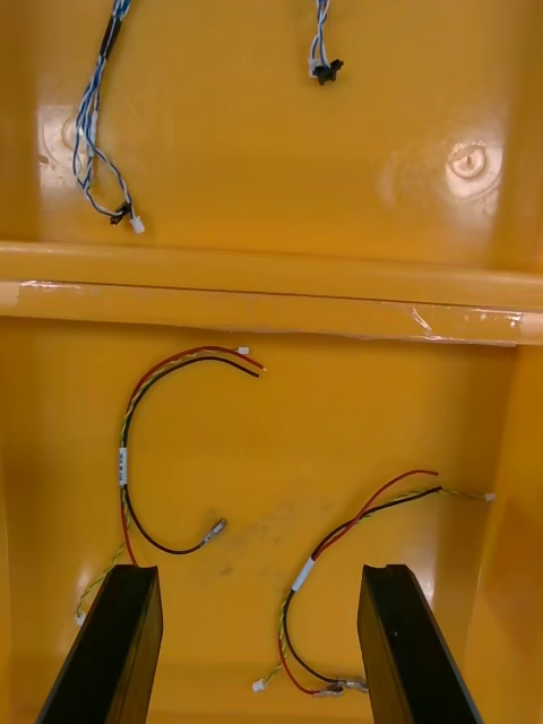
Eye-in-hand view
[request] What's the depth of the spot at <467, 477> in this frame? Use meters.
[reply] 0.273 m.
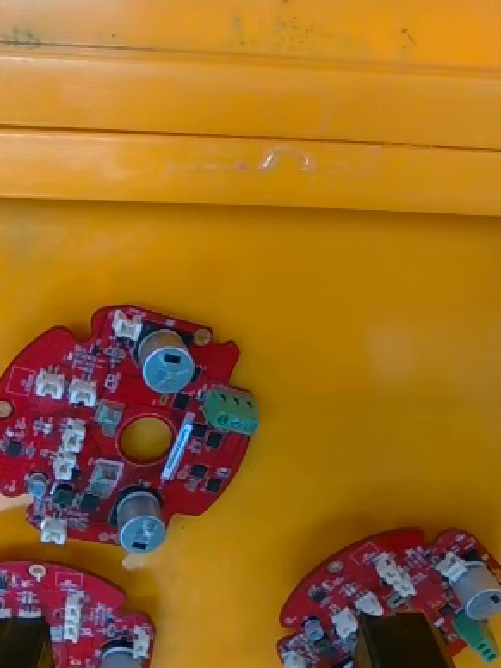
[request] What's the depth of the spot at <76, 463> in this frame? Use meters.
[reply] 0.231 m.
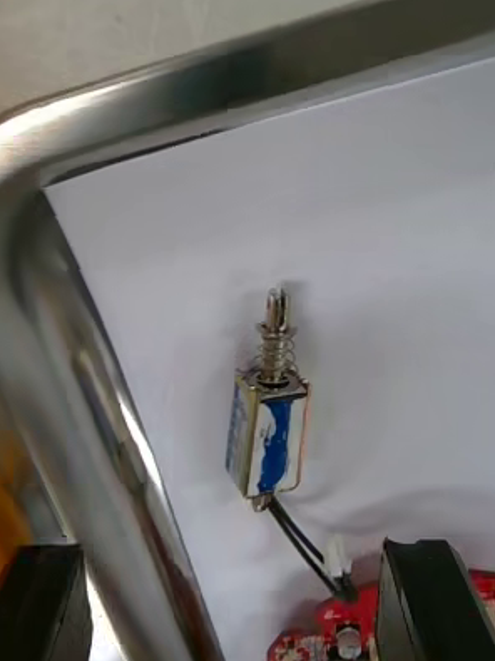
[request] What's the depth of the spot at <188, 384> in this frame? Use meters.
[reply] 0.174 m.
